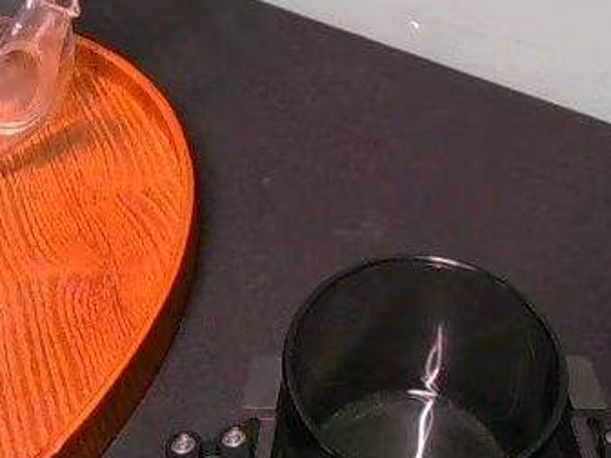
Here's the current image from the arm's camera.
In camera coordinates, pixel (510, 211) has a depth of 12 in.
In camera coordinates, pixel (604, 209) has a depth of 12 in.
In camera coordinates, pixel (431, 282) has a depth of 8 in.
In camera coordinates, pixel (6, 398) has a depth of 9 in.
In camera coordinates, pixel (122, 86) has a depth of 14 in.
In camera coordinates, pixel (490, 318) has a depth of 8 in.
